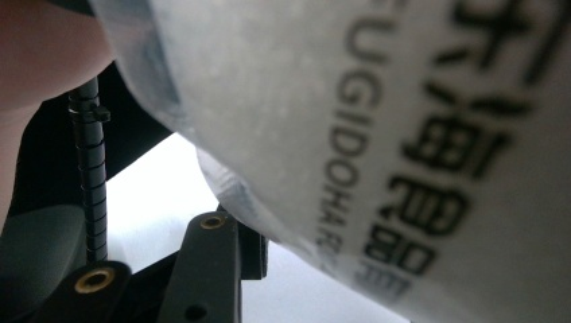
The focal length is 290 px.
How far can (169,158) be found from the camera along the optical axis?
1.157 ft

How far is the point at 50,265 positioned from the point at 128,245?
0.345 feet

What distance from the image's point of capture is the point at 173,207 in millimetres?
298

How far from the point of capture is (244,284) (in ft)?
0.724

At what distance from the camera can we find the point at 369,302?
18.5 cm

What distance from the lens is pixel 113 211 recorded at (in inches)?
12.81

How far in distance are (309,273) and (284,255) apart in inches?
0.99

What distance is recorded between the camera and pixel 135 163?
369 millimetres

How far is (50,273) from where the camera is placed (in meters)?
0.179

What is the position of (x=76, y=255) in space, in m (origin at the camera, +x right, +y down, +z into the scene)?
(-0.138, 0.062, 0.192)

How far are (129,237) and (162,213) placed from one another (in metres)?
0.039

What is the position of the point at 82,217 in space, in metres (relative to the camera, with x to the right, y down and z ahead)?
(-0.149, 0.041, 0.214)

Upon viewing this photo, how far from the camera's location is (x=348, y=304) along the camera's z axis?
18.8 cm

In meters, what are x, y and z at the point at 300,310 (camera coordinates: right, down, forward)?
(0.011, 0.100, 0.195)

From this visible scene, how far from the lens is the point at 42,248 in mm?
190
